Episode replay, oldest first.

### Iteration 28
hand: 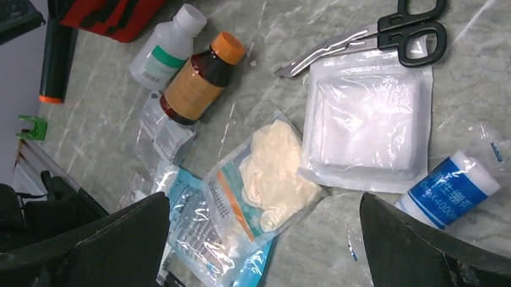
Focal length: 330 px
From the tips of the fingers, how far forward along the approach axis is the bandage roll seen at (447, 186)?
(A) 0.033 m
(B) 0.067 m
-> (A) 0.033 m
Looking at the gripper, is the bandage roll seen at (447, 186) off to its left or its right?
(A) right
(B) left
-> (A) right
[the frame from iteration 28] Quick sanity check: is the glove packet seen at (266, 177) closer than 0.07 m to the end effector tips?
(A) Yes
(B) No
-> (B) No

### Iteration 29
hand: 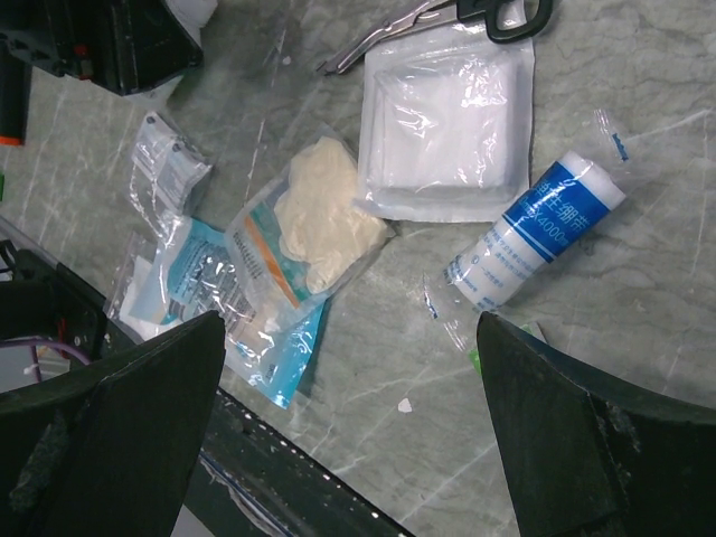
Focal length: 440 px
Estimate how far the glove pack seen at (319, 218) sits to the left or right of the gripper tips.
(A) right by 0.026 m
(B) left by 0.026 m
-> (B) left by 0.026 m
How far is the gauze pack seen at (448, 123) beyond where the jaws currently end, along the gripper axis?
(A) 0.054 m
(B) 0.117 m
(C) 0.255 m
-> (B) 0.117 m
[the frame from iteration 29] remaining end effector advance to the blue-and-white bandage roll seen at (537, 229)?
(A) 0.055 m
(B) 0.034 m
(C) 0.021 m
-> (A) 0.055 m
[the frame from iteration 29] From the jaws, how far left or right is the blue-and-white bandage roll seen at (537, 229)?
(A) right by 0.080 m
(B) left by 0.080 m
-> (A) right by 0.080 m
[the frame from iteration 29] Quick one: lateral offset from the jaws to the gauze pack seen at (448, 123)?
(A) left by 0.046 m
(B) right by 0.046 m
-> (B) right by 0.046 m
